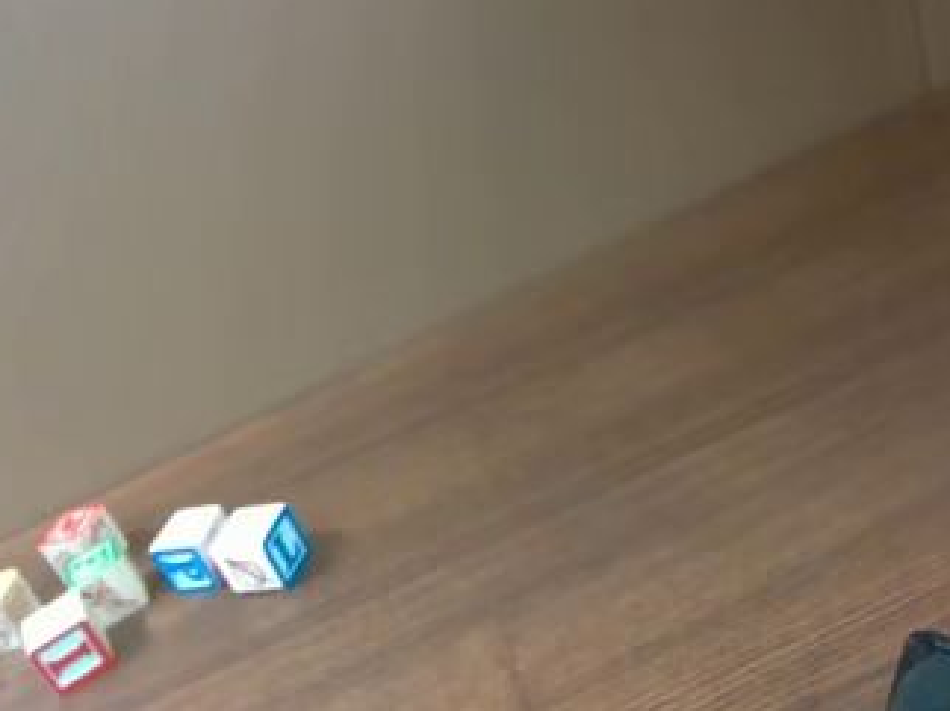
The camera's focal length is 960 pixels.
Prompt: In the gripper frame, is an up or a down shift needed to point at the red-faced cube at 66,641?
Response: Down

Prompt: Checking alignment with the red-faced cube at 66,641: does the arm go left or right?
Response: Left

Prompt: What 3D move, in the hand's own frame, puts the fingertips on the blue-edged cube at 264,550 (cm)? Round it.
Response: 8 centimetres to the left, then 21 centimetres down, then 29 centimetres forward

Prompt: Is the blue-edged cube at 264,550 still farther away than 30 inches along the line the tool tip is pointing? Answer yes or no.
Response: No

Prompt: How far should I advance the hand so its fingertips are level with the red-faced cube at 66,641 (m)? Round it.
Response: 0.27 metres

